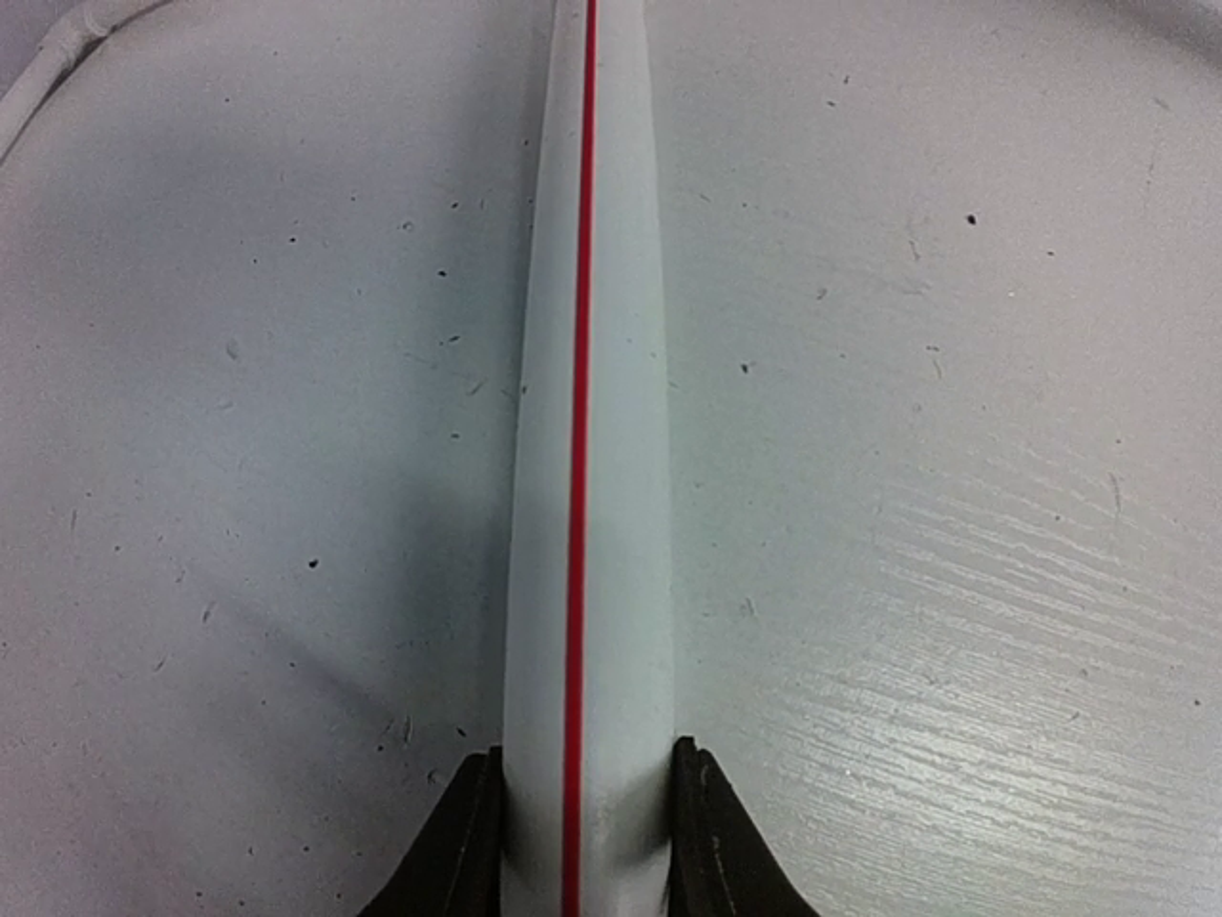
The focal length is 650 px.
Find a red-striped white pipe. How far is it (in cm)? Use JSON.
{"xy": [592, 648], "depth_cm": 9.3}
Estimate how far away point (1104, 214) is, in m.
0.12
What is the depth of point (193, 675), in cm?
11.5
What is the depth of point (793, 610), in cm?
10.2
